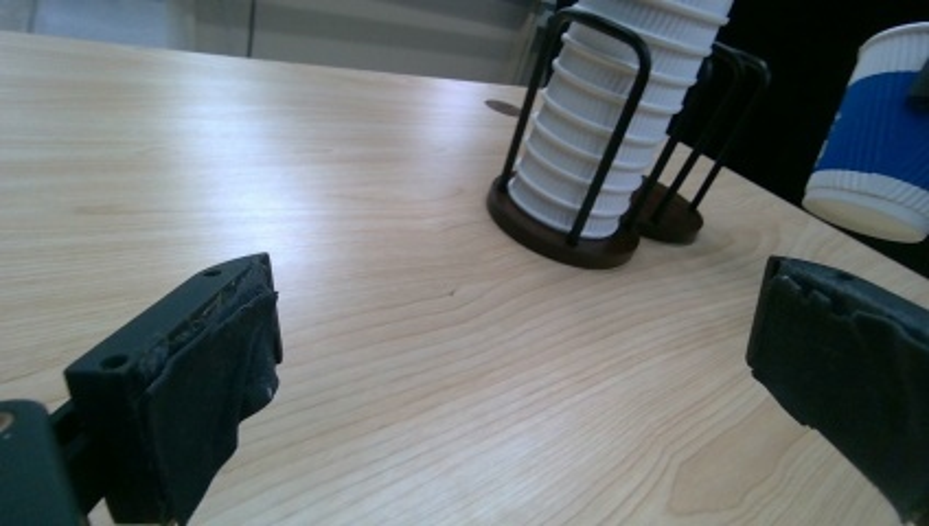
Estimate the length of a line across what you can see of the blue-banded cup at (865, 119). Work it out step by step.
Real size: about 10.3 cm
Endpoints: (865, 44), (865, 233)
Size in the image = 233 - 44 = 189 px
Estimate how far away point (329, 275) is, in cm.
22.2
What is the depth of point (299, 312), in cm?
19.8
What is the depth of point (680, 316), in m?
0.276
